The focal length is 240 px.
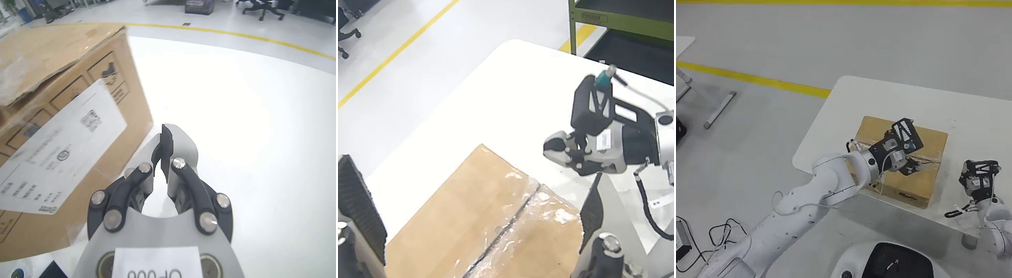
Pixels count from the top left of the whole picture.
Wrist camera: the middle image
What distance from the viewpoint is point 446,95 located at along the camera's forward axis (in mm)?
1630

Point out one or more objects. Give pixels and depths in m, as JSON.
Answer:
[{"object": "green cart", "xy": [663, 3], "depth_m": 0.955}]

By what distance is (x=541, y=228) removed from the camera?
27.3 centimetres

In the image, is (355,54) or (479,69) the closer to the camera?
(479,69)

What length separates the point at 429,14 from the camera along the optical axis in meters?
2.37

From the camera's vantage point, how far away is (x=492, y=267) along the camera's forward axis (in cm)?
26.1

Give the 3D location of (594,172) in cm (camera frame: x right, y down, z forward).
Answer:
(12.8, 4.8, 35.8)

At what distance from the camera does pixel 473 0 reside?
7.457 feet

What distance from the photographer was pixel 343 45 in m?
2.57

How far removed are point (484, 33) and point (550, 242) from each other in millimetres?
1911

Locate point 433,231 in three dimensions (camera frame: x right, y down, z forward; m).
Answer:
(-0.097, 0.125, 0.302)

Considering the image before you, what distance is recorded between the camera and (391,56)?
2.13m

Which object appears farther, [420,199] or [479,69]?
[479,69]

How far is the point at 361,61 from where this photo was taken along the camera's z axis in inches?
88.56

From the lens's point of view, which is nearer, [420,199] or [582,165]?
[582,165]

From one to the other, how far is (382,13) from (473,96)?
9.366ft

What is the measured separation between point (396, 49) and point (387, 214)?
6.791 ft

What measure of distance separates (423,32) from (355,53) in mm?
842
